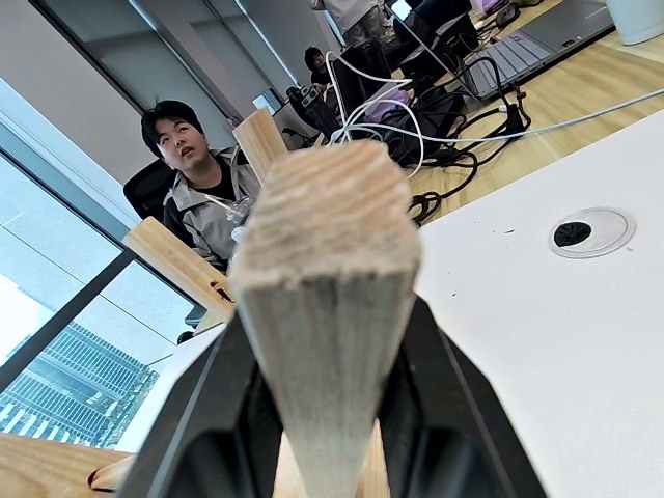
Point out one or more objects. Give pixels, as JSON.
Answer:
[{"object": "round cable grommet", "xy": [590, 229]}]

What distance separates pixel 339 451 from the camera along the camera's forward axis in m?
0.083

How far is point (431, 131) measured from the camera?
0.590 m

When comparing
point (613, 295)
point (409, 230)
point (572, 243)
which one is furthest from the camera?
point (572, 243)

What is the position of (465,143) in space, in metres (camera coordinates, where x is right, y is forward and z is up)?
(0.222, 0.524, 0.206)

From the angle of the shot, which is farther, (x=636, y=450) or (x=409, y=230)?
(x=636, y=450)

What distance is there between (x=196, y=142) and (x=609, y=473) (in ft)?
4.153

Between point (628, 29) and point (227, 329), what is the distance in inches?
24.80

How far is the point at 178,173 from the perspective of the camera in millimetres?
1182

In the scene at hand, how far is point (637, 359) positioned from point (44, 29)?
2.234m

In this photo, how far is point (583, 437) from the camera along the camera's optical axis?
0.561 feet

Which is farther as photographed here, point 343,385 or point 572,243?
point 572,243

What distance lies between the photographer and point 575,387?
190mm

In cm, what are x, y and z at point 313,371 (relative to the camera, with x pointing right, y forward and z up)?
(-0.4, 6.3, -2.1)

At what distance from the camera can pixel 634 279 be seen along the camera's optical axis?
0.689 feet

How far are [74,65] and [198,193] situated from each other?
104.2cm

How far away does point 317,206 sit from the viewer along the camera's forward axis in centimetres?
6.0

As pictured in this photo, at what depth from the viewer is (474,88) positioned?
2.084 ft
